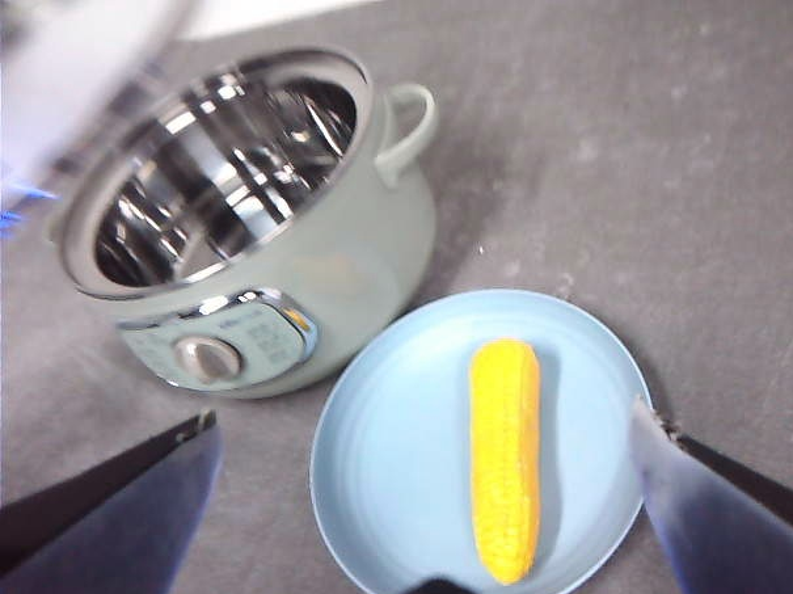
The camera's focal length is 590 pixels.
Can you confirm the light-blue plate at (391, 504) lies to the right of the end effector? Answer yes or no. no
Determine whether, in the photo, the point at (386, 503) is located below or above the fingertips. below
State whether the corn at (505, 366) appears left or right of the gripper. right
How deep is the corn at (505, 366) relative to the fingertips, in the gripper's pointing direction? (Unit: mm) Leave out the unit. 186
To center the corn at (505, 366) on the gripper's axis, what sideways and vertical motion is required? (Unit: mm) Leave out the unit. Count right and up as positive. (43, -77)
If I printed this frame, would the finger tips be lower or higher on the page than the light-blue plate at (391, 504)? higher
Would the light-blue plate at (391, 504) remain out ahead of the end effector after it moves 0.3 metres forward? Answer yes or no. no
